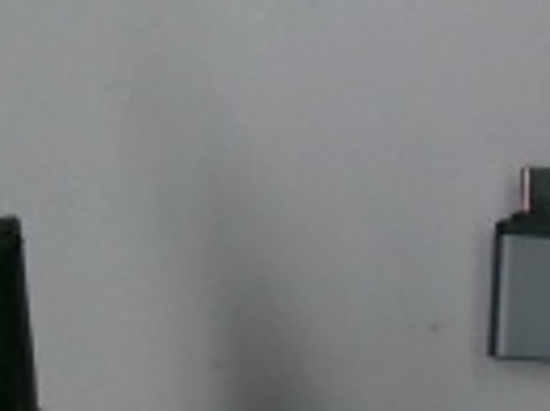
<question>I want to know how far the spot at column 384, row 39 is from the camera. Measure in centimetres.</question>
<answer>13.6 cm</answer>
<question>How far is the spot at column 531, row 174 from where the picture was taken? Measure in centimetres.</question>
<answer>12.7 cm</answer>
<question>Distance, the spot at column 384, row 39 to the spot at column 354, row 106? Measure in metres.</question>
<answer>0.011 m</answer>
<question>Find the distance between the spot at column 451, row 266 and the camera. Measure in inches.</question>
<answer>5.0 in</answer>
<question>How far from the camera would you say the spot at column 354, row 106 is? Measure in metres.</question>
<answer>0.134 m</answer>
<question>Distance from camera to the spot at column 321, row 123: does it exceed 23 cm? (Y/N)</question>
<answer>N</answer>
